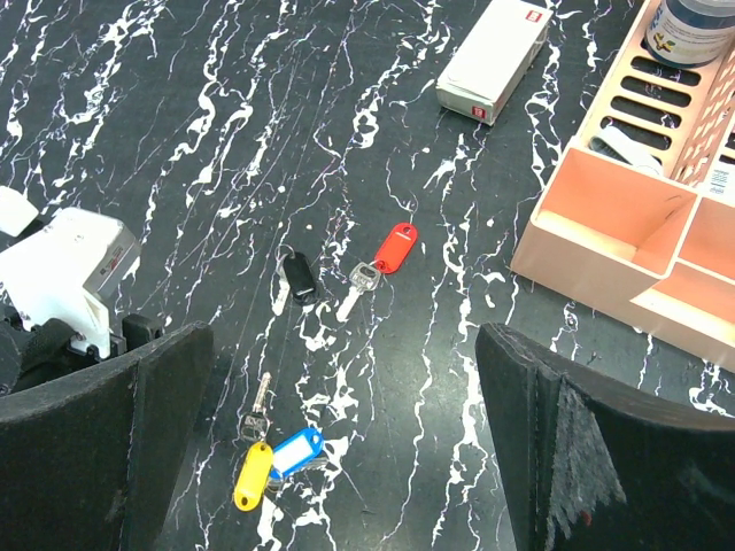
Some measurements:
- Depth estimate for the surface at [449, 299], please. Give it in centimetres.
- roughly 36.0 cm
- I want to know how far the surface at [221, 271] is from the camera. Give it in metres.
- roughly 0.397 m
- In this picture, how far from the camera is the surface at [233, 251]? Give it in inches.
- roughly 15.8 in
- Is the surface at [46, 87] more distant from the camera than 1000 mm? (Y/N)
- N
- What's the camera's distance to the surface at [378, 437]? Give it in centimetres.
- roughly 33.5 cm
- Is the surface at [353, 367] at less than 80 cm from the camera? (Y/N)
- Y
